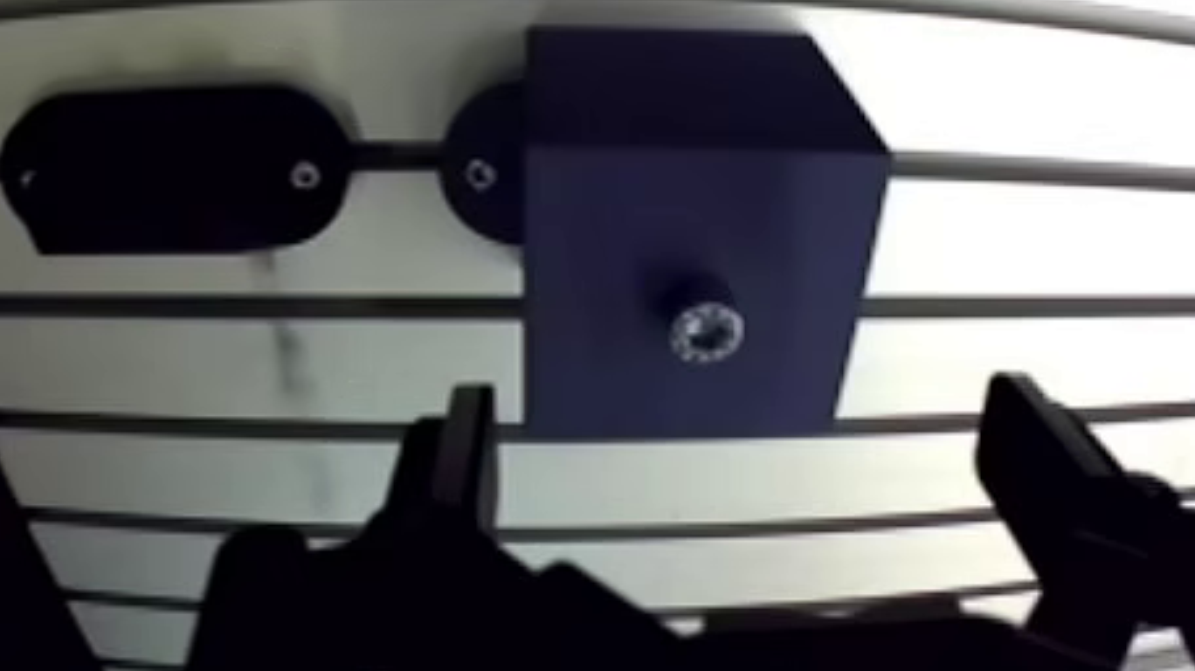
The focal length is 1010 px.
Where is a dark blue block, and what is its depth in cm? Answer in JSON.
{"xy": [708, 158], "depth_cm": 19.5}
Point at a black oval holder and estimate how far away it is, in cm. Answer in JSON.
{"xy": [184, 169], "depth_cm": 25.4}
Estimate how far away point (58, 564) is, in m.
0.36
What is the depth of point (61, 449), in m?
0.33
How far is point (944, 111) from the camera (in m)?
0.27
